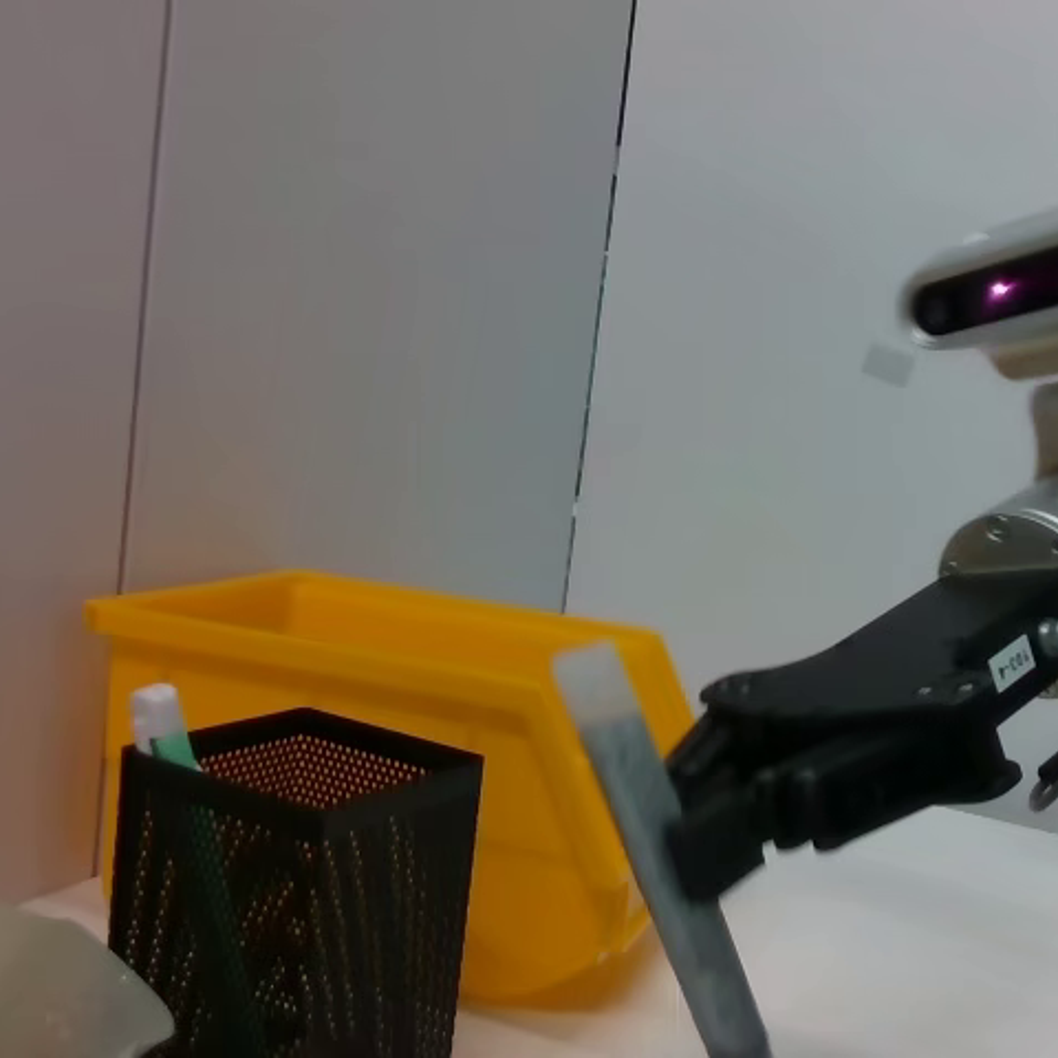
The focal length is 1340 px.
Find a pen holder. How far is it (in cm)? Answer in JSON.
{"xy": [292, 880], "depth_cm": 34.2}
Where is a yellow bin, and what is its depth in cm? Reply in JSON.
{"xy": [448, 671], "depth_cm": 45.9}
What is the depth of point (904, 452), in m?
0.847
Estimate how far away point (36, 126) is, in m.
0.472
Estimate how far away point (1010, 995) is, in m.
0.547
